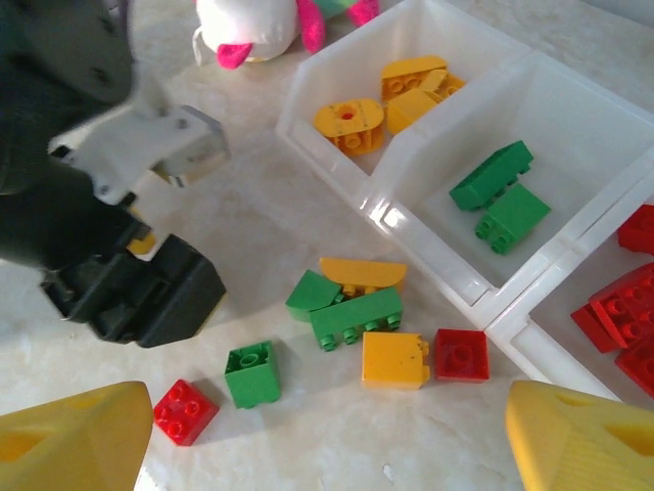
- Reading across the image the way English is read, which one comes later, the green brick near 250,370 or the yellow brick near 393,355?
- The yellow brick
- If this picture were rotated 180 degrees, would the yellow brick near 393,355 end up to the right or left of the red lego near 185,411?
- Left
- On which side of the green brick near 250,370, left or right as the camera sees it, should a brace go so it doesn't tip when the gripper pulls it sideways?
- Right
